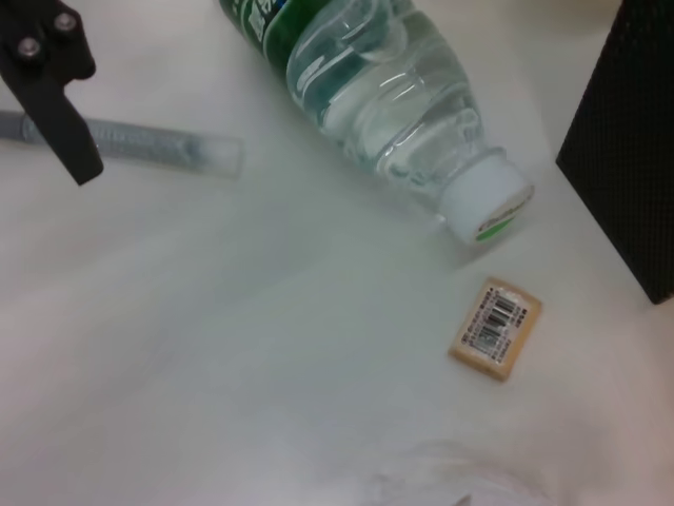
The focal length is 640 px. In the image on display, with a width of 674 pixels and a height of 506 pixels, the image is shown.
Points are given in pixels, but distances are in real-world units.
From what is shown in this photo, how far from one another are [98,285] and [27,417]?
56 millimetres

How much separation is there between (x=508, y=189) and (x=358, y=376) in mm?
88

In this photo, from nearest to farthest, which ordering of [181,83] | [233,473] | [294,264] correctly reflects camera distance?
[233,473] → [294,264] → [181,83]

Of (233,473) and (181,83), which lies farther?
(181,83)

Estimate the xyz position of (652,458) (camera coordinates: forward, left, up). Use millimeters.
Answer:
(223, -107, -71)

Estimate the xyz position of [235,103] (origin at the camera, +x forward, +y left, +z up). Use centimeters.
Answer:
(29.2, 5.0, 6.9)

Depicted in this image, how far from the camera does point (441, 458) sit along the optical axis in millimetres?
228

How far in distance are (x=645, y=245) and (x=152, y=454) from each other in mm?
194

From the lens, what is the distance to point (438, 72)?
0.753ft

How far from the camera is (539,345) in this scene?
0.240 metres

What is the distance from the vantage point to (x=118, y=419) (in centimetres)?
24.1

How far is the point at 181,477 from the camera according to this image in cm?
23.2

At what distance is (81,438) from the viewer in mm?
239

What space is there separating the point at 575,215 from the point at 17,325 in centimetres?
22.9

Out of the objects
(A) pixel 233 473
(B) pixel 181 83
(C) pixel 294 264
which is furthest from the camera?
(B) pixel 181 83

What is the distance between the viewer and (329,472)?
229mm

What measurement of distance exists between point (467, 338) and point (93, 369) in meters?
0.144

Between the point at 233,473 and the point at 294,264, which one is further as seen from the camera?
the point at 294,264

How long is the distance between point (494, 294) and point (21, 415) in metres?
0.184

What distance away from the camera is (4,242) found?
0.273 m

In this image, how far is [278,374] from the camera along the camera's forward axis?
243mm

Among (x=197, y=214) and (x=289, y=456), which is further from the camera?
(x=197, y=214)

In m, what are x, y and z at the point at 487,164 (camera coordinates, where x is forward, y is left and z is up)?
(0.224, -0.050, 0.031)
